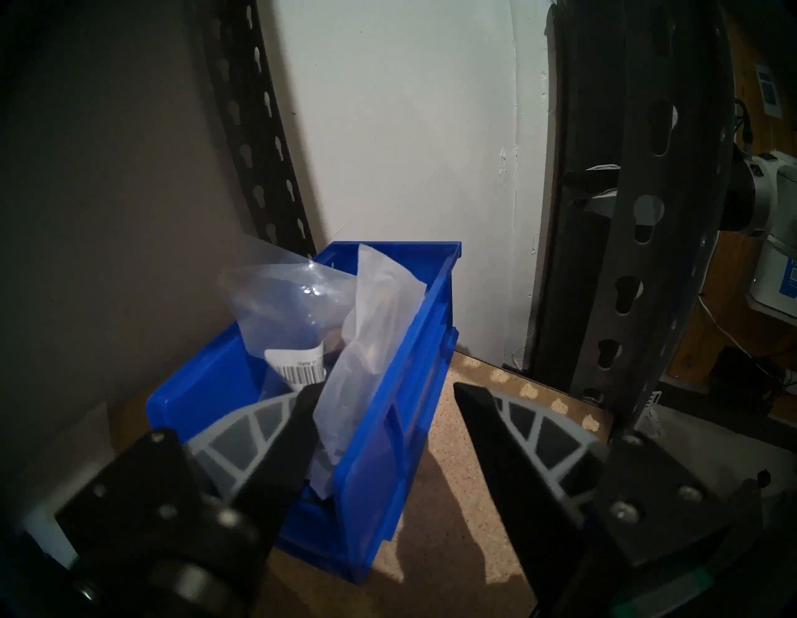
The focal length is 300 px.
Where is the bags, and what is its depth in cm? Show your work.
Location: (367, 328)
Edges: (332, 494), (395, 261)
Size in pixels = sqrt((395 - 332)**2 + (494 - 261)**2) = 241 px
Real size ~ 9.4 cm
Depth = focal length * real size / size in pixels = 300 * 9.4 / 241 = 11.7 cm
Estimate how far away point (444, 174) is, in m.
0.523
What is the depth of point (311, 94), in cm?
30.0
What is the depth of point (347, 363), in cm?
11.0
